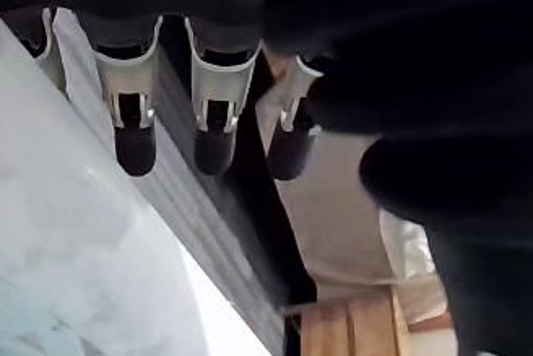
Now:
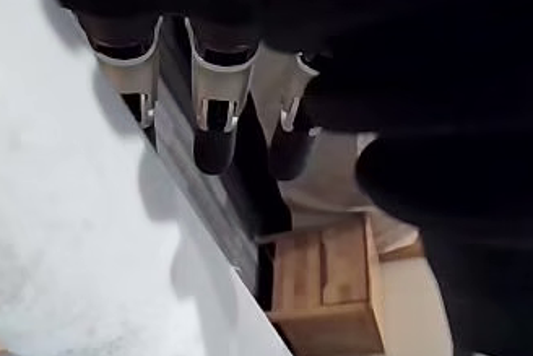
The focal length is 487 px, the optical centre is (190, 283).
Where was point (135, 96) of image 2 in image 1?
on the gripper
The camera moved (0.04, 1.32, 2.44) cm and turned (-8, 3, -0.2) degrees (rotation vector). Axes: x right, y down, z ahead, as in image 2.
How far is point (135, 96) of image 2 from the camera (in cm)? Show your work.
Match in image 1: it moves with the camera, so can't triangulate
Depth ≈ 13.8 cm
